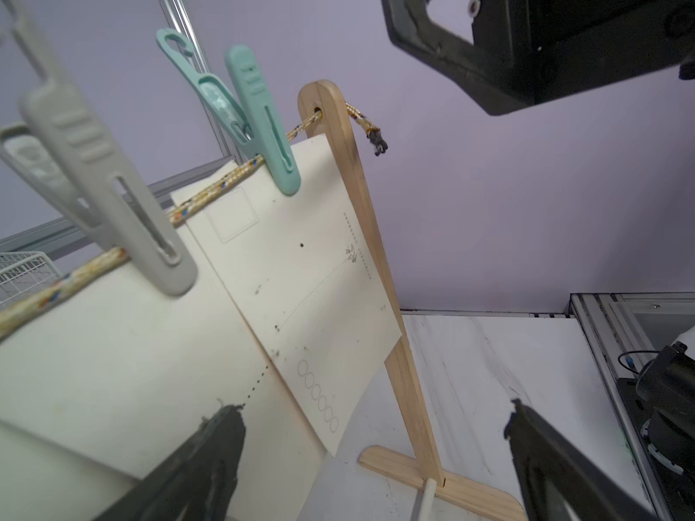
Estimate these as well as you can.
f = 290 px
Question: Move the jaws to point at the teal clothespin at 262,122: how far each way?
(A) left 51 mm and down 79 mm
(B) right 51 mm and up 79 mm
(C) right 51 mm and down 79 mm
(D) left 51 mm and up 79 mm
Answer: D

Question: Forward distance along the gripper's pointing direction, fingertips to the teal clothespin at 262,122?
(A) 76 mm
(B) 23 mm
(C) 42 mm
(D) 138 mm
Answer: A

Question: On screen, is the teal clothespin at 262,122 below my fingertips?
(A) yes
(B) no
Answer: B

